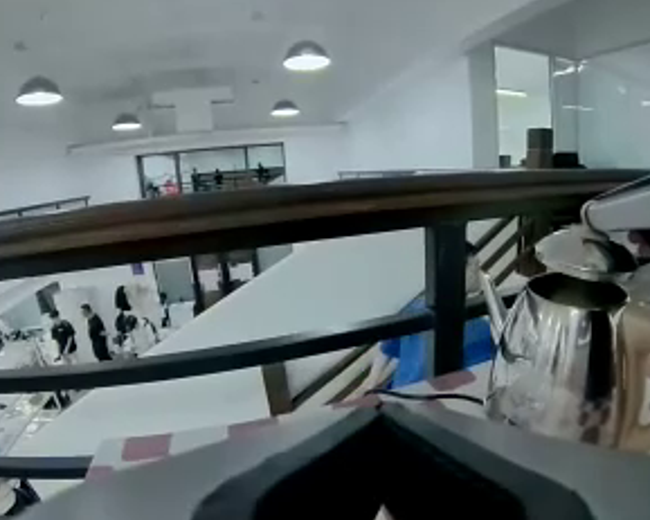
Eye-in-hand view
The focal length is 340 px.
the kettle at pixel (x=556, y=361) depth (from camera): 24 cm.
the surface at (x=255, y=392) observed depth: 196 cm.
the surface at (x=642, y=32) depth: 203 cm.
